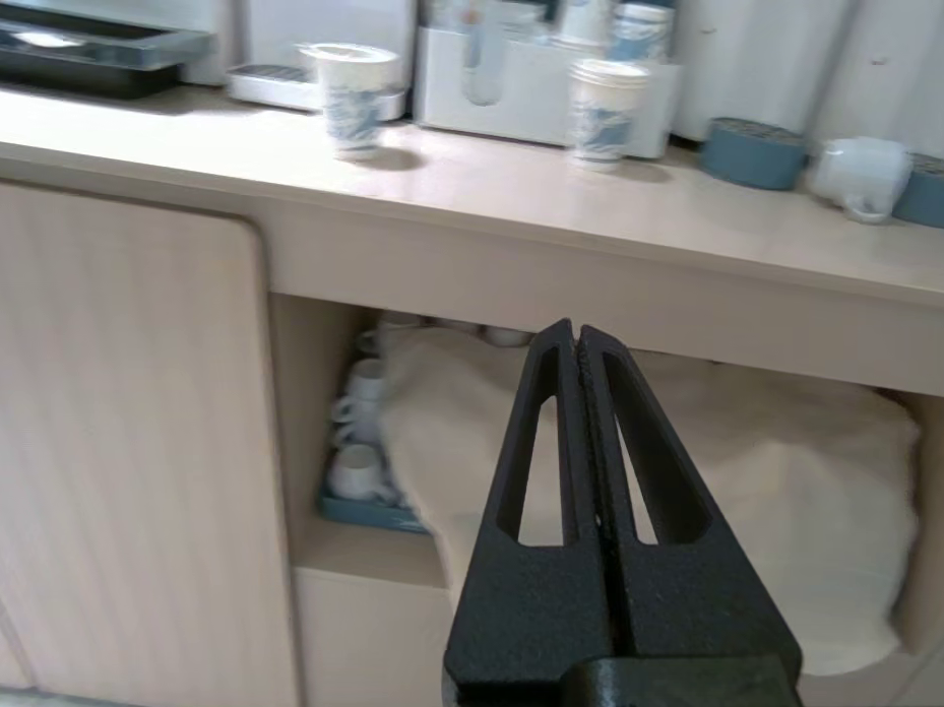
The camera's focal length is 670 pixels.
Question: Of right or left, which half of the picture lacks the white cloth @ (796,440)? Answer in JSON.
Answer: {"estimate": "left"}

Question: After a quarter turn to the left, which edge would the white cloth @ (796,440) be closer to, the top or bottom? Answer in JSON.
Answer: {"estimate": "top"}

